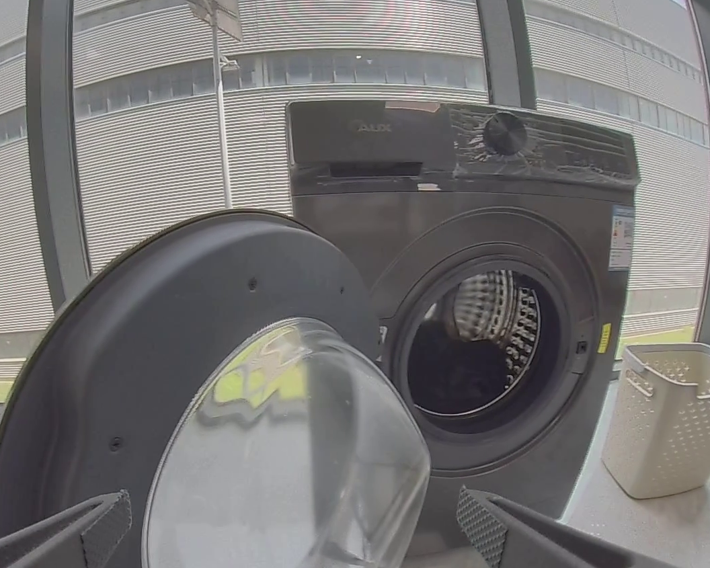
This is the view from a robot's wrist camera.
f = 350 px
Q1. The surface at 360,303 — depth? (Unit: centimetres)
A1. 37.7 centimetres

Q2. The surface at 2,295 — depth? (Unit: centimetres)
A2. 90.1 centimetres

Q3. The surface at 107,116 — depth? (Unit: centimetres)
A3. 90.3 centimetres

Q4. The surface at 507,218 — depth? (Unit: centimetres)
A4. 49.0 centimetres

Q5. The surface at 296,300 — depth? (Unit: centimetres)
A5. 26.8 centimetres

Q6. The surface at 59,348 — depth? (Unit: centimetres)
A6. 12.3 centimetres

